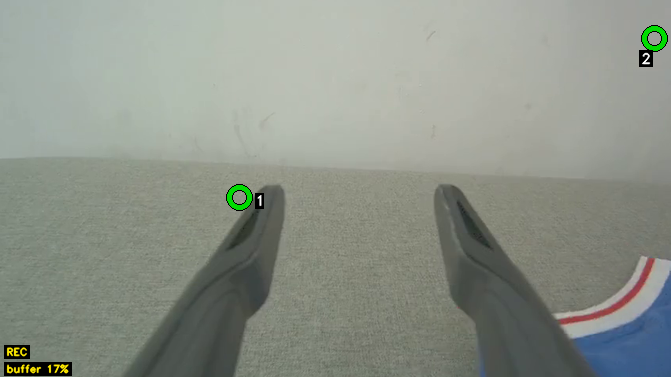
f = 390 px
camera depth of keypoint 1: 346mm.
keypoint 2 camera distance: 443mm.
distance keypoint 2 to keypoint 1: 540mm.
